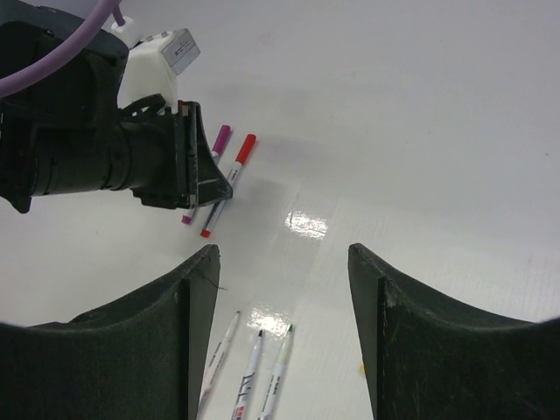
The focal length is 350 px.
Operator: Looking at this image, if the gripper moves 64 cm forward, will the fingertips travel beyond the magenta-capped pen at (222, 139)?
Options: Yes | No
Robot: Yes
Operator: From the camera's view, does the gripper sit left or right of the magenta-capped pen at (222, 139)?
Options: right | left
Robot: right
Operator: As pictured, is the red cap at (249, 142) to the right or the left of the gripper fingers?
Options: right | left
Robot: left
